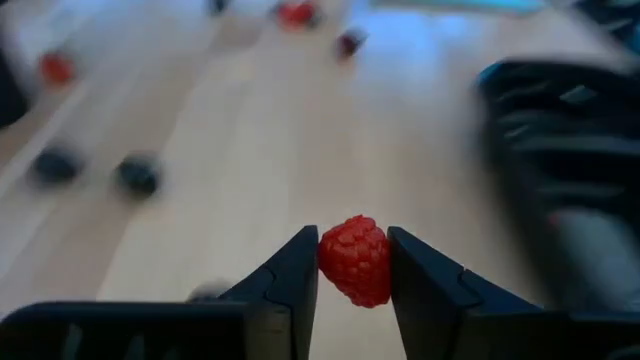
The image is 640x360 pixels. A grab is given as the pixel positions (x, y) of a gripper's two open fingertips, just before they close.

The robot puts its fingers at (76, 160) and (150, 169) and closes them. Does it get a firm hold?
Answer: No

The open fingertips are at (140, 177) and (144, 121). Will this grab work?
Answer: No

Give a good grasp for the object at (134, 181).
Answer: [[106, 178], [182, 191]]

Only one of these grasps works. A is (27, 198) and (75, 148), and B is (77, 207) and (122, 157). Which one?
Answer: A

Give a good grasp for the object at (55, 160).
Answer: [[42, 197], [75, 151]]

